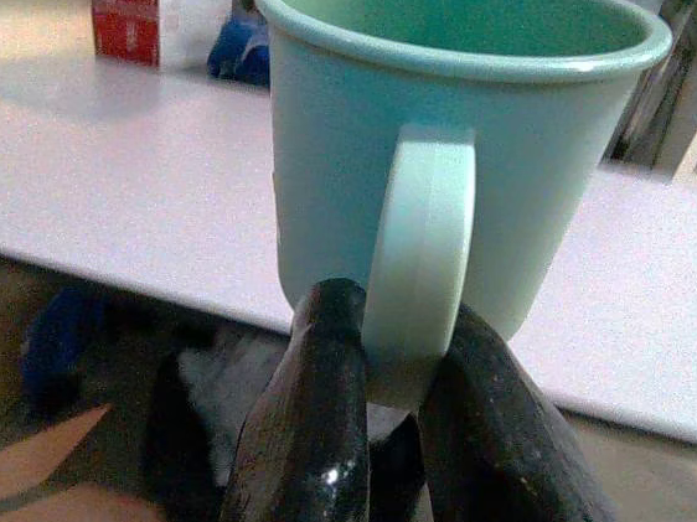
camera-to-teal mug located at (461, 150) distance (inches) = 3.0
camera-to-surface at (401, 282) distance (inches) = 2.7
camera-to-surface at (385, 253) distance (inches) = 2.7
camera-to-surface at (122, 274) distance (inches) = 11.4
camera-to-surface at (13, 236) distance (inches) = 12.2
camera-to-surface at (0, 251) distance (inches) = 11.6
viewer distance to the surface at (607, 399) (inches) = 10.0
